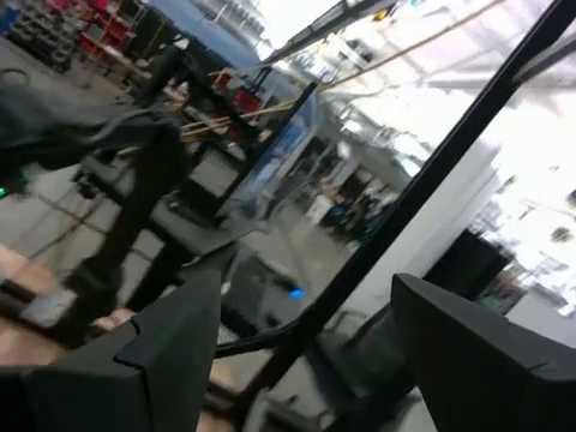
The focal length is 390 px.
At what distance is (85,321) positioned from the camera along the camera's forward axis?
2.284 feet

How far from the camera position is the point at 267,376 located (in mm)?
786

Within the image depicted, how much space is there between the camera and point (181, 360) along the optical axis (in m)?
0.073

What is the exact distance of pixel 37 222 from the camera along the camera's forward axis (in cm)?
230.9

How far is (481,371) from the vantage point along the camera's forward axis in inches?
2.72

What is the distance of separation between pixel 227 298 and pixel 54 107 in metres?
0.784

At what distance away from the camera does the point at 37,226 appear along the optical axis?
2.274 meters

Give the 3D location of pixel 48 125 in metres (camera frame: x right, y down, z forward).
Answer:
(-0.204, -0.077, 0.322)

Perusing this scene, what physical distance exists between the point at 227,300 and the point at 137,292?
303 millimetres

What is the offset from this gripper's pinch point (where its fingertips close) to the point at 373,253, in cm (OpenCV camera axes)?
(15.0, 4.9, 60.5)

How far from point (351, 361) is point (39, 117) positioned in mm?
2143

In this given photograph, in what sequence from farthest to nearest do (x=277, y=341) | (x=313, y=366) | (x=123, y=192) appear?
1. (x=313, y=366)
2. (x=123, y=192)
3. (x=277, y=341)

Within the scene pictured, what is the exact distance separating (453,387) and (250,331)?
0.993 meters

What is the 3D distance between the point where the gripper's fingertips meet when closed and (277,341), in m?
0.700

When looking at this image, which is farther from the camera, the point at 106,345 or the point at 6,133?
the point at 6,133

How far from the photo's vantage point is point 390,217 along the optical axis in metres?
0.697

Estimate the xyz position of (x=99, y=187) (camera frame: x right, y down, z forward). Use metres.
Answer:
(-0.541, -0.080, 1.086)

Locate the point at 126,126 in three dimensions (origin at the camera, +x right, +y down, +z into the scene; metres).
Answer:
(-0.185, -0.102, 0.437)

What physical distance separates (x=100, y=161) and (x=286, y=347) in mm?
800

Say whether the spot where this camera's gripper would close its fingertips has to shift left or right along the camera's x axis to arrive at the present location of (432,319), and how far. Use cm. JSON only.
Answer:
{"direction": "right", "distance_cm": 2.6}

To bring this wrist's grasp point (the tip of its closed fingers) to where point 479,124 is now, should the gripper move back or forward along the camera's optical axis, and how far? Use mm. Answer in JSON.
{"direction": "forward", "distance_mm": 550}

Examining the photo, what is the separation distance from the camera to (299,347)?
0.776 metres

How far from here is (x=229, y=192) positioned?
3.756 feet

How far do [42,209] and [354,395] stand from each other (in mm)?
2210

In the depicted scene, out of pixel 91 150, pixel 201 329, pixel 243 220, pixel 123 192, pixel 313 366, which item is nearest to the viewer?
pixel 201 329

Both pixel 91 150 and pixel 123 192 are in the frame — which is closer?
pixel 91 150

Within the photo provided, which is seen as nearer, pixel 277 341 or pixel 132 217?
pixel 132 217
